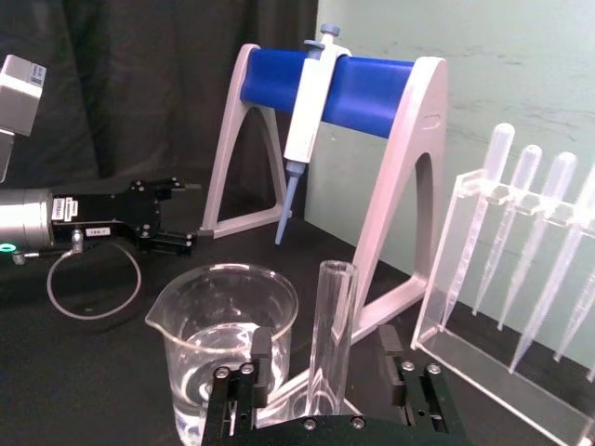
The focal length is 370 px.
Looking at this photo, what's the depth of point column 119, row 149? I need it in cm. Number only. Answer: 76.2
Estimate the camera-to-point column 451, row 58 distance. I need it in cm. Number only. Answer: 67.4
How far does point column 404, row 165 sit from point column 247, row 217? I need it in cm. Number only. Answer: 34.3
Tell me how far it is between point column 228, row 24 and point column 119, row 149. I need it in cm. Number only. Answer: 35.0
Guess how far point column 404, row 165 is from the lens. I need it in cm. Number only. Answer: 32.2
